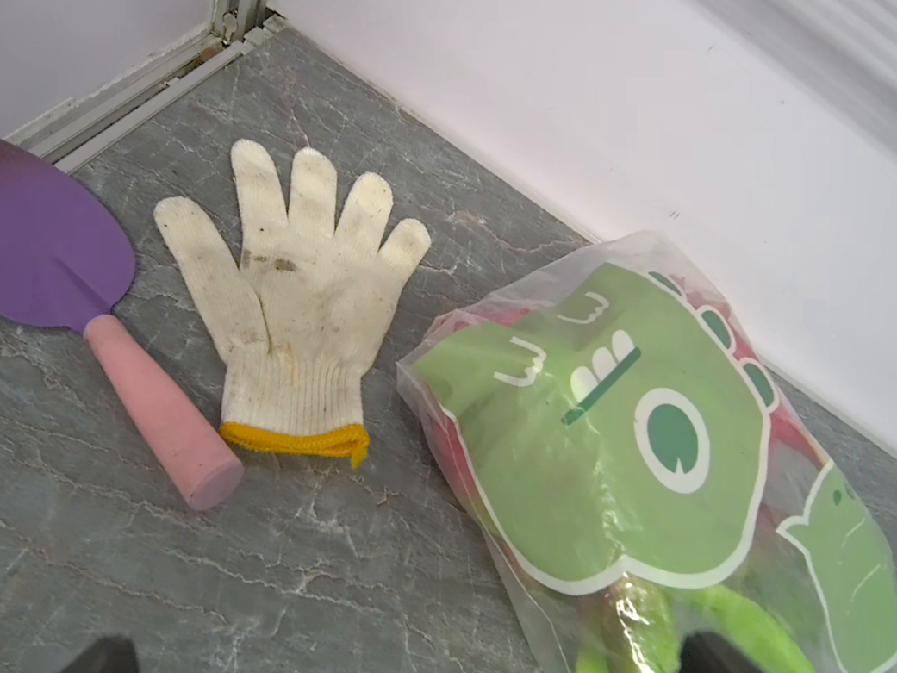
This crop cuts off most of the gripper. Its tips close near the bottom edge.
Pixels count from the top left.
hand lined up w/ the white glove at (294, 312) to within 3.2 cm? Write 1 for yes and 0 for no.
0
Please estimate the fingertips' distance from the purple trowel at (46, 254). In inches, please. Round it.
11 in.
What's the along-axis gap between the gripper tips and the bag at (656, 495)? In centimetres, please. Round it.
13 cm.
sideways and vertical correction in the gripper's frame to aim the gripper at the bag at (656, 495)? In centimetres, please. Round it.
Right by 11 cm and down by 8 cm.
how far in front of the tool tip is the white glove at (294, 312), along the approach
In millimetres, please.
236 mm.
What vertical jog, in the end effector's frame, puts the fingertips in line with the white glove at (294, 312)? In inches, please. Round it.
Down by 2 in.
